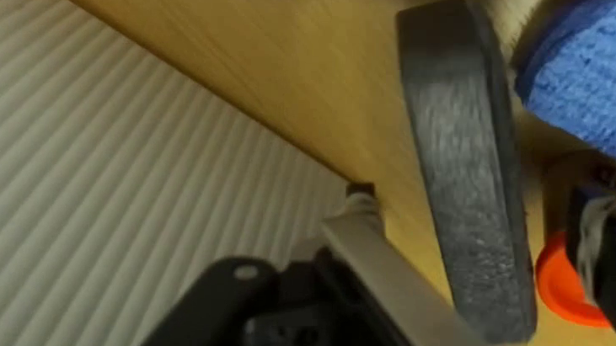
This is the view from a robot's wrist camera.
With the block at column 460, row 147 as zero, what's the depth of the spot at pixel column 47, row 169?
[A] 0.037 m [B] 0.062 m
A
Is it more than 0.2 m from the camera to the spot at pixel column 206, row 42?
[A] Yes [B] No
A
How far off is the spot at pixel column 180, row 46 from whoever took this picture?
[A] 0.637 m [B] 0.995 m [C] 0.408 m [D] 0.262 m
D
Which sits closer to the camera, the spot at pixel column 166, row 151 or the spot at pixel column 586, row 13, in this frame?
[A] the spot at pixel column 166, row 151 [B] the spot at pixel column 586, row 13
B
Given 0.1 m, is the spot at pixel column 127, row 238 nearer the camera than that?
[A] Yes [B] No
B
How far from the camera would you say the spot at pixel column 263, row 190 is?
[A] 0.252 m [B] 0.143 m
A
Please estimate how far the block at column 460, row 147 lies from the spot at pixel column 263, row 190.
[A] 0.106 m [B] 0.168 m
A
